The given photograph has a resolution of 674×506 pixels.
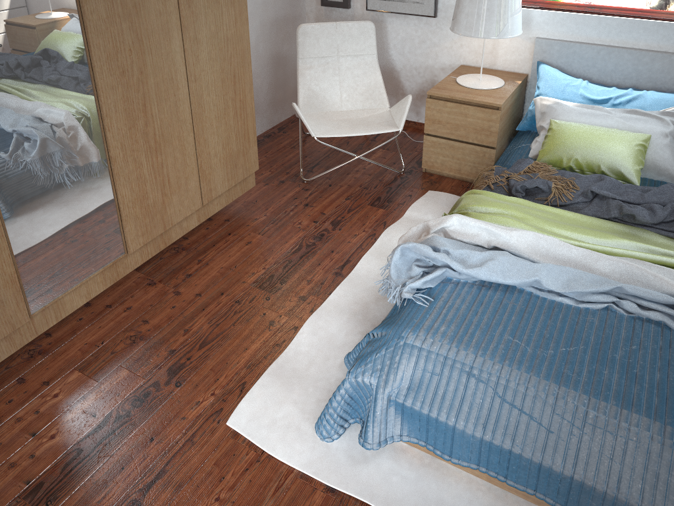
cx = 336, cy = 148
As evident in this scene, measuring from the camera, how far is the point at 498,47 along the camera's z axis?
3603mm

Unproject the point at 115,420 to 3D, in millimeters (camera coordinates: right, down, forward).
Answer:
(-729, 892, 1890)

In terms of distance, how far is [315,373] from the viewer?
80.0 inches

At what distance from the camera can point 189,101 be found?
246 cm

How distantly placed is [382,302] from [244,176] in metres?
1.00

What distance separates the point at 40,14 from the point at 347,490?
1713 mm

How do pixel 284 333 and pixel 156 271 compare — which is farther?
pixel 156 271

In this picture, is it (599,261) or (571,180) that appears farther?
(571,180)

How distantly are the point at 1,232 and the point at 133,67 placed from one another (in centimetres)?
73

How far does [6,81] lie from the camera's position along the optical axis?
176 centimetres

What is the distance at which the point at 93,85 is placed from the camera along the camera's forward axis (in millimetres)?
2034

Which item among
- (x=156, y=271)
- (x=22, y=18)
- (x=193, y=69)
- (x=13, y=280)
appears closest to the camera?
(x=22, y=18)

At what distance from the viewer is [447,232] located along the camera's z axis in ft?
7.31

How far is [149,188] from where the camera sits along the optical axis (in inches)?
93.0

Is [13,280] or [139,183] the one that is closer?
[13,280]

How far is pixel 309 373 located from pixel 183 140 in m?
1.10

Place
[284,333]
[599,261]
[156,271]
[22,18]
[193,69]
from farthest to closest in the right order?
1. [156,271]
2. [193,69]
3. [284,333]
4. [599,261]
5. [22,18]

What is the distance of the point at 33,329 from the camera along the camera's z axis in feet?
6.74

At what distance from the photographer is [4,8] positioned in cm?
171

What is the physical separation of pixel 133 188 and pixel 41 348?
0.68 m

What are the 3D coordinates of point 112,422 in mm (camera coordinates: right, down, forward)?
(-733, 896, 1879)

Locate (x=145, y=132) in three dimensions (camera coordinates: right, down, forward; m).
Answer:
(-0.76, -0.06, 2.28)

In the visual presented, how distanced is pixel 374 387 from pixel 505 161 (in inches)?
65.1
